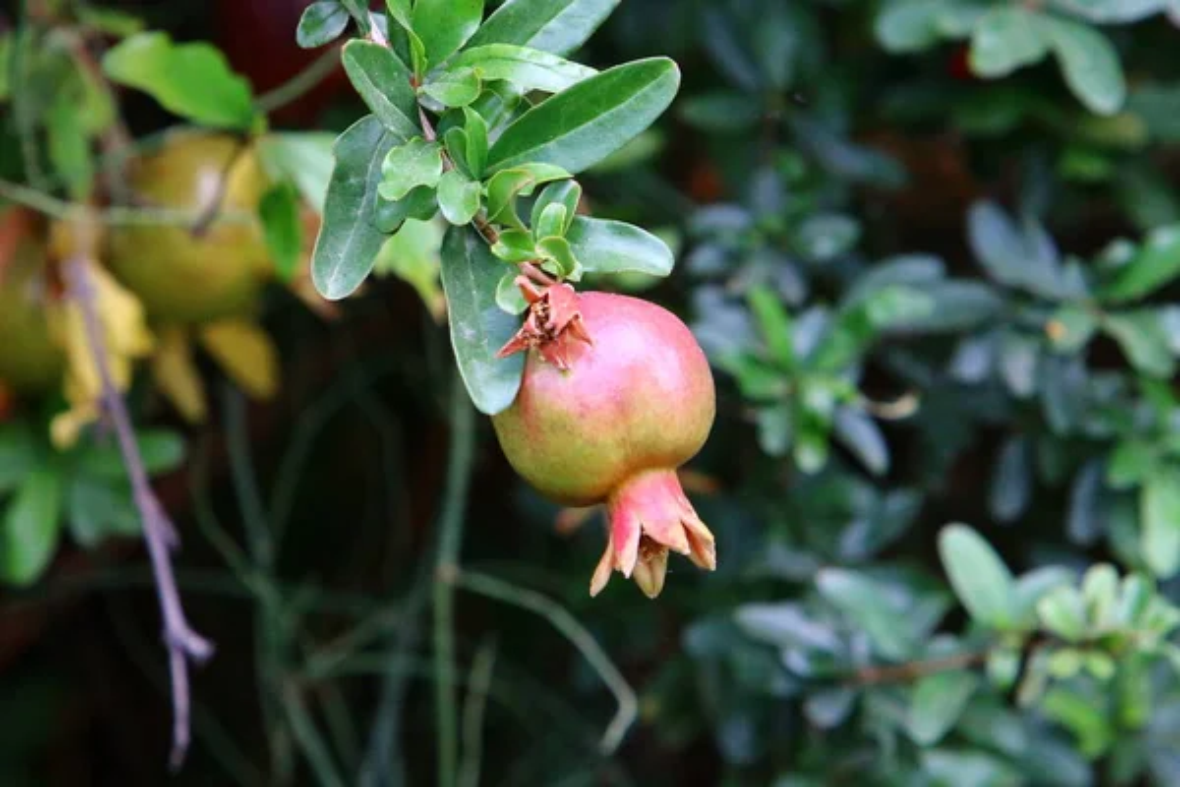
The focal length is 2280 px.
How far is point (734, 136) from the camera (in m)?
1.092
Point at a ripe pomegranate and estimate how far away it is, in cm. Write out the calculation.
Pixel: (614, 422)
Endpoints: (563, 284), (661, 587)
Size in the image = sqrt((661 - 563)**2 + (587 - 284)**2) = 318 px
Real size ~ 8.5 cm
Distance = focal length * real size / size in the image = 2280 * 8.5 / 318 = 60.9 cm
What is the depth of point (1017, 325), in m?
1.042
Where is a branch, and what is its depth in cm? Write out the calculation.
Pixel: (142, 498)
Endpoints: (79, 223), (181, 762)
Size in the image = sqrt((181 - 79)**2 + (762 - 223)**2) = 549 px
Real size ~ 20.9 cm
Distance = focal length * real size / size in the image = 2280 * 20.9 / 549 = 86.8 cm
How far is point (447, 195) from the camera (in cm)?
62.2
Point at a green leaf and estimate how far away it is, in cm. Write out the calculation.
Pixel: (589, 119)
Endpoints: (488, 166), (679, 73)
Size in the image = sqrt((679 - 488)**2 + (166 - 73)**2) = 212 px
Real size ~ 6.0 cm
Distance = focal length * real size / size in the image = 2280 * 6.0 / 212 = 64.5 cm
